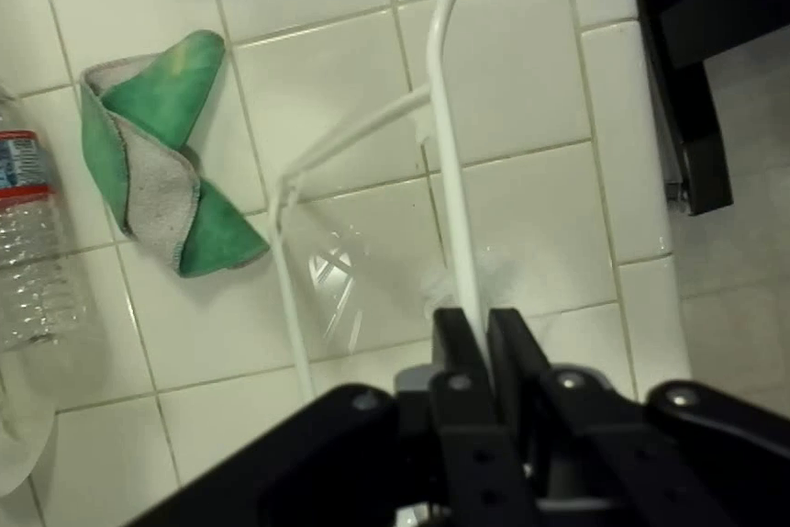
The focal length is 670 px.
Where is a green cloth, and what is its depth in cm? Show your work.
Position in the image: (146, 94)
Opposite edges: (144, 56), (192, 275)
Size in pixels = sqrt((192 - 144)^2 + (275 - 56)^2) = 224 px
Real size: about 15.0 cm
Distance = focal length * real size / size in pixels = 670 * 15.0 / 224 = 44.9 cm
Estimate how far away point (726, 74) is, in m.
1.288
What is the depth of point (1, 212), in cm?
41.8
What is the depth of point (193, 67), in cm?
43.5
